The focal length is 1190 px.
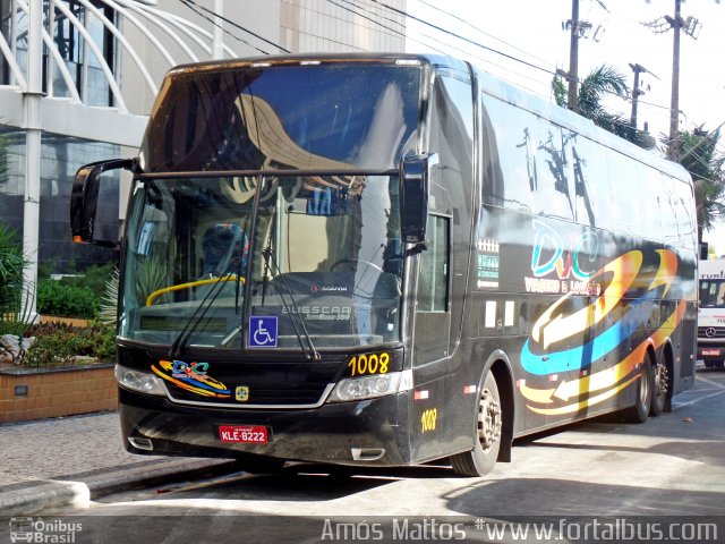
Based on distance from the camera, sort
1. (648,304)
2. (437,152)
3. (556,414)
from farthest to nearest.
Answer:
(648,304) → (556,414) → (437,152)

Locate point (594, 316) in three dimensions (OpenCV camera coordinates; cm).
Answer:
(288, 56, 1479)

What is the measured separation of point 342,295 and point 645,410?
9303mm

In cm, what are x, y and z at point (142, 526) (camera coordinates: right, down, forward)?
(-158, 182, 855)

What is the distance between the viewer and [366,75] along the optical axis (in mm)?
9812

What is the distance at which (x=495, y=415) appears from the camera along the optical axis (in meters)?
11.5

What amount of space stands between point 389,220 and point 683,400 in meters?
13.6

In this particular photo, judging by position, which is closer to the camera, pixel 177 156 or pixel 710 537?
pixel 710 537

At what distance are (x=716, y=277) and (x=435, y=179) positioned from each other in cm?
2536

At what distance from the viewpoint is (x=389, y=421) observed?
9227mm

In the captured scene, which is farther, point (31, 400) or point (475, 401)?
point (31, 400)

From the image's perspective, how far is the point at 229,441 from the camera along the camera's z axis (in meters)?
9.39

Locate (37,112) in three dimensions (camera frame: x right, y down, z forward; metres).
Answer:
(-5.16, -2.53, 18.95)

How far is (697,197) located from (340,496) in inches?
1444

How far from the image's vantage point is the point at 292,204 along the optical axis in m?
9.52

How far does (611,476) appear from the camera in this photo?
37.3 feet

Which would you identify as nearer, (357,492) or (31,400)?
(357,492)

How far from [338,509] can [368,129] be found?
3.04m

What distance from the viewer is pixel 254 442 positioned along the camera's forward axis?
934cm

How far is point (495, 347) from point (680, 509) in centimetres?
261

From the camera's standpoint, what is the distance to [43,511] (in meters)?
9.09

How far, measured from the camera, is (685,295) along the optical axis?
1991cm

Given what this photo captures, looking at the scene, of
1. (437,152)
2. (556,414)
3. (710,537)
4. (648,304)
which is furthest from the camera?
(648,304)
